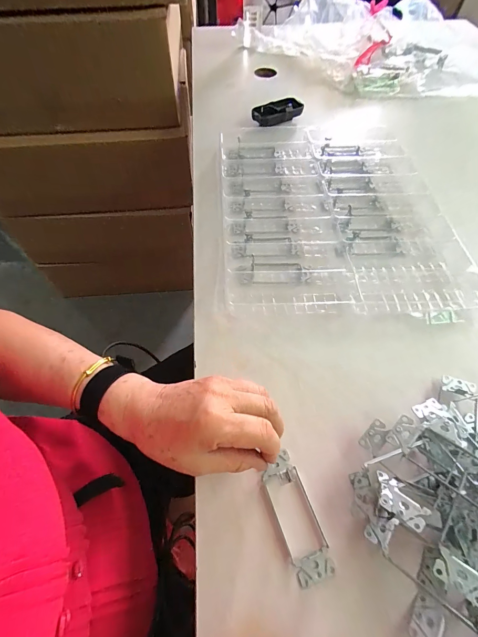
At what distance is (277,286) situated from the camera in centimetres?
42.1

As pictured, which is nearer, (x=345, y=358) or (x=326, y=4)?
(x=345, y=358)

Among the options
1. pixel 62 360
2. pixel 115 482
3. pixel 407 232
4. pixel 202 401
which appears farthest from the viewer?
pixel 407 232

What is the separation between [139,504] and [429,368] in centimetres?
39.2

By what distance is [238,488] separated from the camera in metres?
0.29

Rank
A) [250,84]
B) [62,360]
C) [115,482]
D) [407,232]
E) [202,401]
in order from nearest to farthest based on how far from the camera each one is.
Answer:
[202,401] < [62,360] < [115,482] < [407,232] < [250,84]

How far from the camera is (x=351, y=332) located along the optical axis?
0.39 m

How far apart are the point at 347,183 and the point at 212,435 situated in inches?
19.33

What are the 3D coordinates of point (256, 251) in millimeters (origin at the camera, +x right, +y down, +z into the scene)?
(24, -98, 446)

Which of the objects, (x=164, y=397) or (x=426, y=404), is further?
(x=426, y=404)

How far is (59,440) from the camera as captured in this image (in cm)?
34.4

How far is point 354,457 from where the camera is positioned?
30.2 cm

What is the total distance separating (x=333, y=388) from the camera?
0.35m

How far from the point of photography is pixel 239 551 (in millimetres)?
264

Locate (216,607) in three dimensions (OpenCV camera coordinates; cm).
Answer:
(-1.9, 24.3, 24.1)

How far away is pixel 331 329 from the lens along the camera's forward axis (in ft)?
1.27

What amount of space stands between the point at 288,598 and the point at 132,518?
0.19 m

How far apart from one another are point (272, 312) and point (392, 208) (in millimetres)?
284

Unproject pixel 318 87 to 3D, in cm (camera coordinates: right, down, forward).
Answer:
(20.5, -60.3, 80.2)

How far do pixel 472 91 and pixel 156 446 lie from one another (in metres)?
0.99

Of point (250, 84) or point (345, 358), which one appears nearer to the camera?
point (345, 358)

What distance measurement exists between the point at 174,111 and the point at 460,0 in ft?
7.36

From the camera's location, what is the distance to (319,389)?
34.6cm
